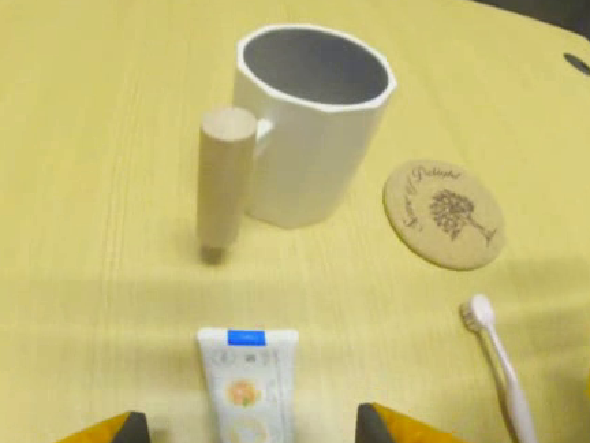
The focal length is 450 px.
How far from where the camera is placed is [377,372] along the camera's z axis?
0.646 feet

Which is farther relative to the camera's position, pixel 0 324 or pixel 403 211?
pixel 403 211

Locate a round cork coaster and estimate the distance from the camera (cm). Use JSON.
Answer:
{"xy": [441, 211], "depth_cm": 26.0}

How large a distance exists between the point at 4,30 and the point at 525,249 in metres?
0.491

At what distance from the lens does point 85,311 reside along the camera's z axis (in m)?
0.188

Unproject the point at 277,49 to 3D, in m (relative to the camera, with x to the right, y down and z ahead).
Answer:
(-0.007, -0.099, 0.205)

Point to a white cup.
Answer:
[312,123]

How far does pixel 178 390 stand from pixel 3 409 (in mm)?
87

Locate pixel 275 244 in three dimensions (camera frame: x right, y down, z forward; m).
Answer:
(-0.010, 0.014, 0.229)

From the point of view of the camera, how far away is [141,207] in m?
0.228

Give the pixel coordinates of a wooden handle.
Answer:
(223,174)

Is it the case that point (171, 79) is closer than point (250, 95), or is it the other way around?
point (250, 95)

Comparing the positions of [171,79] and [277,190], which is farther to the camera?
[171,79]

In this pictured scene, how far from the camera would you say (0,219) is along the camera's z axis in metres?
0.205

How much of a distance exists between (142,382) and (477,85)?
0.386 m

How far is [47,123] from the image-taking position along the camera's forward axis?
25.2cm

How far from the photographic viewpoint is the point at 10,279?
7.36 inches

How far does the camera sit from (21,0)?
0.353 metres

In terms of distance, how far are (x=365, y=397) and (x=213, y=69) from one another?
10.79 inches

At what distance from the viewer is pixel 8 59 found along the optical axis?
0.286 meters

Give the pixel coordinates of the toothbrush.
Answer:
[504,384]
